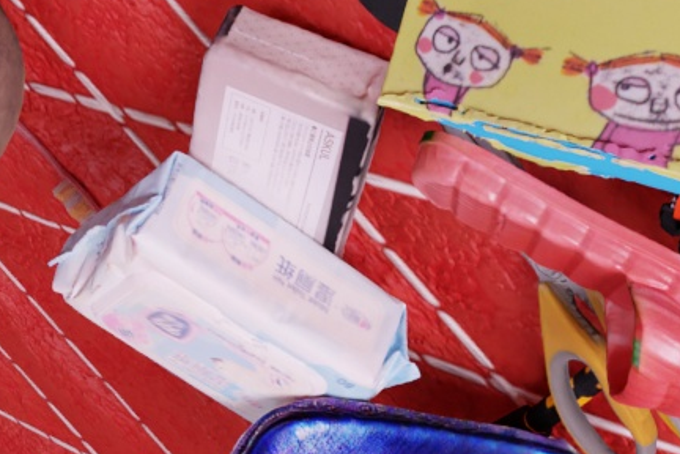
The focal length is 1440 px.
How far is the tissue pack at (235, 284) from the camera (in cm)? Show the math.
Edges: (98, 211), (374, 396)
Actual size: about 17.6 cm
Size in pixels = sqrt((374 - 98)^2 + (396 - 211)^2) = 332 px
Depth = focal length * actual size / size in pixels = 1440 * 17.6 / 332 = 76.3 cm
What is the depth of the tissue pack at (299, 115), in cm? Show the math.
Edges: (356, 49), (291, 224)
Actual size: about 9.9 cm
Size in pixels = sqrt((356 - 291)^2 + (224 - 49)^2) = 187 px
Depth = focal length * actual size / size in pixels = 1440 * 9.9 / 187 = 76.2 cm
